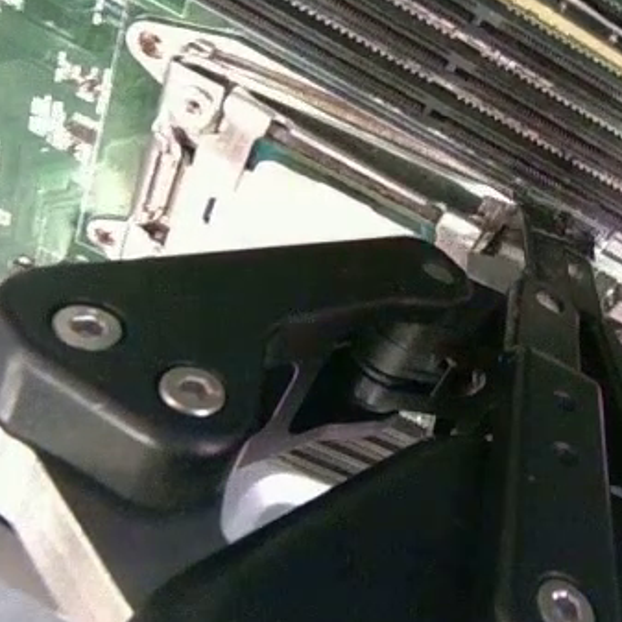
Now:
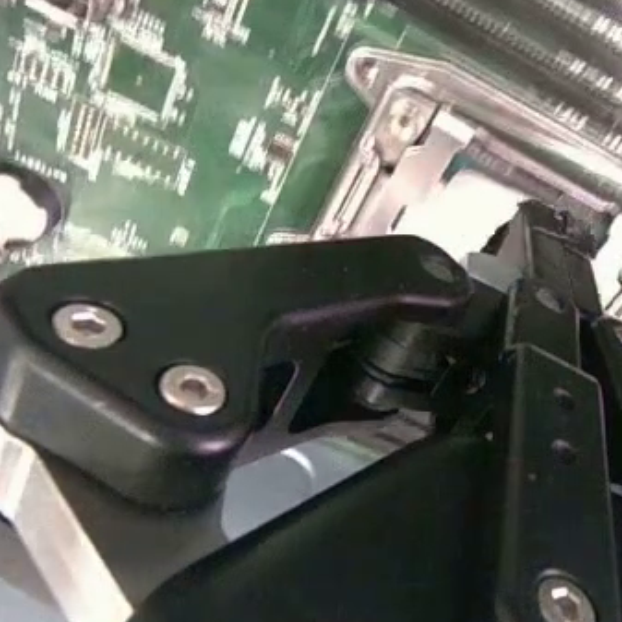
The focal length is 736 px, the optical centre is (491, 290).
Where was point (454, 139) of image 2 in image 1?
[252, 124]
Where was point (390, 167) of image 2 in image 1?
[191, 153]
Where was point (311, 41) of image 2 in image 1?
[89, 12]
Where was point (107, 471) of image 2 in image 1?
on the gripper
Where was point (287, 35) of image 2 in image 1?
[63, 5]
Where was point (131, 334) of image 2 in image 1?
on the gripper
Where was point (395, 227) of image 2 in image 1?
[209, 219]
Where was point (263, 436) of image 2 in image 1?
on the gripper
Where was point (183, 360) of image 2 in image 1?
on the gripper
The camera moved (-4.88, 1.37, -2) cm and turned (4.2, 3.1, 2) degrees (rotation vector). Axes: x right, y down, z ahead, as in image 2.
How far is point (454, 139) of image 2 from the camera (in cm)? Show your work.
In image 1: (252, 124)
Lens distortion: small
Without the rotation = (252, 124) rotated by (-4.2, -3.1, -2) degrees = (206, 186)
Disparity in x = 206 - 454 = -248 px
Pixels from centre = 206 - 491 = -285 px
Depth = (focal length * move right - pixels from centre * move ahead) / disparity = (736 * (-4.88) - (-285) * (-2)) / (-248) = (-3591.68 - 570) / (-248) = -4161.68 / (-248) = 16.8 cm
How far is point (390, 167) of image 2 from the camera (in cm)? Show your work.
In image 1: (191, 153)
Lens distortion: small
Without the rotation = (191, 153) rotated by (-4.2, -3.1, -2) degrees = (143, 217)
Disparity in x = 143 - 390 = -247 px
Pixels from centre = 143 - 491 = -348 px
Depth = (focal length * move right - pixels from centre * move ahead) / disparity = (736 * (-4.88) - (-348) * (-2)) / (-247) = (-3591.68 - 696) / (-247) = -4287.68 / (-247) = 17.4 cm
